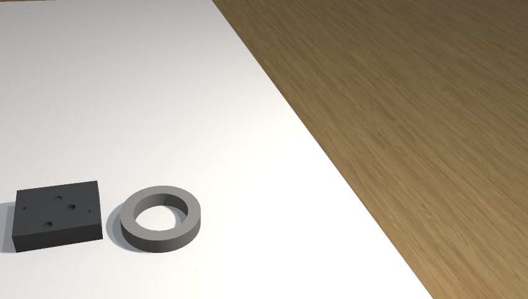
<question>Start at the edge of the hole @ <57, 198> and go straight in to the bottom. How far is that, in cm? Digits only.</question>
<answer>0.3</answer>
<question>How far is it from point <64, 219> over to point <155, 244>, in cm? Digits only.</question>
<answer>12.6</answer>
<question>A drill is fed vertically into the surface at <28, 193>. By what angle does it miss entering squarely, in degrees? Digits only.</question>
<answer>0</answer>
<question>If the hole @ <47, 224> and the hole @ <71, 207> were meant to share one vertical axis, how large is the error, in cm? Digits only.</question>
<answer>4.0</answer>
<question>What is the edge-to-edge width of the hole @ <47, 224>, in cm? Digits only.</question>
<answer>1.2</answer>
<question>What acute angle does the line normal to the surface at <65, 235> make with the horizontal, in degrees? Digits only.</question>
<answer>0</answer>
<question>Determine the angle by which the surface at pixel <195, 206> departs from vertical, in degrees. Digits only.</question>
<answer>90</answer>
